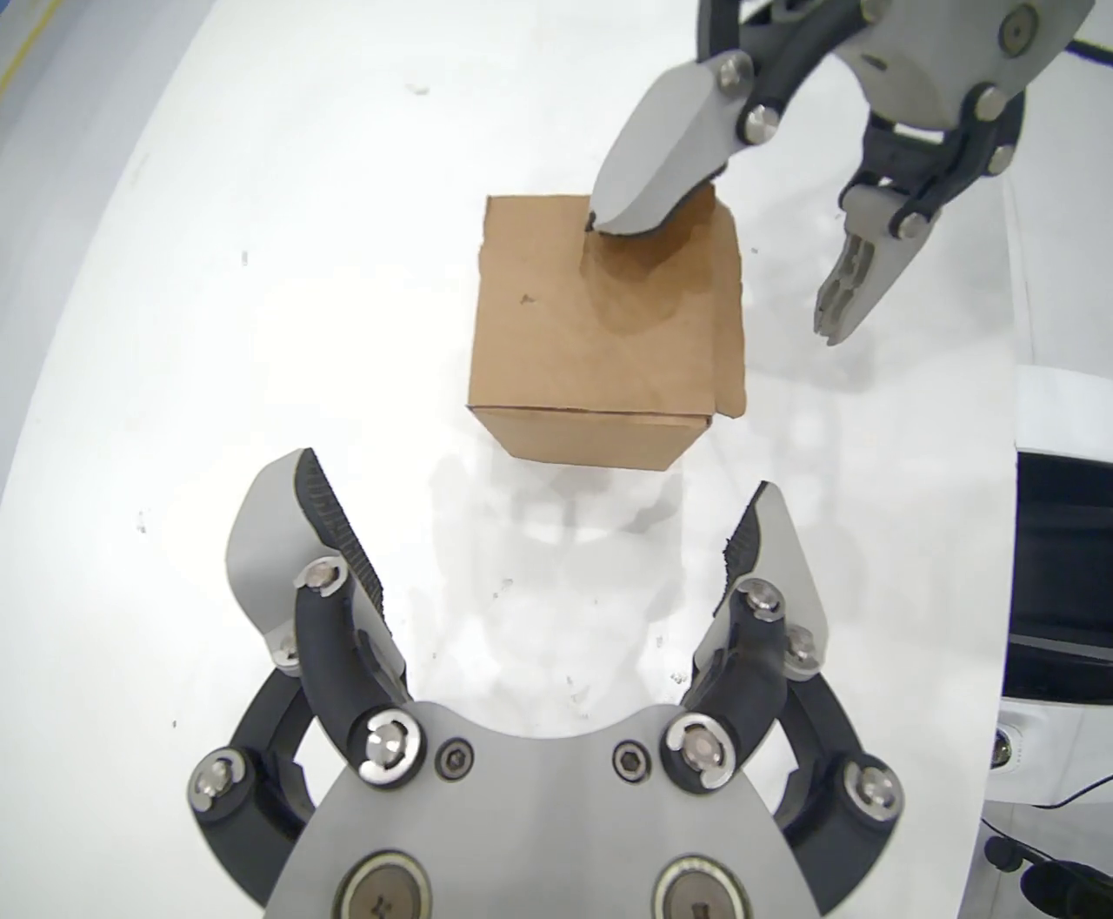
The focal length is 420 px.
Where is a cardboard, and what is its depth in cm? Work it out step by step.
Position in the image: (609, 349)
Edges: (475, 332), (741, 327)
Size in the image = sqrt((741 - 475)^2 + (332 - 327)^2) = 266 px
Actual size ≈ 8.8 cm
Depth = focal length * actual size / size in the image = 420 * 8.8 / 266 = 13.9 cm
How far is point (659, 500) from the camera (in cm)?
20.4
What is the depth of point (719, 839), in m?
0.050
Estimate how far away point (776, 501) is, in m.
0.106
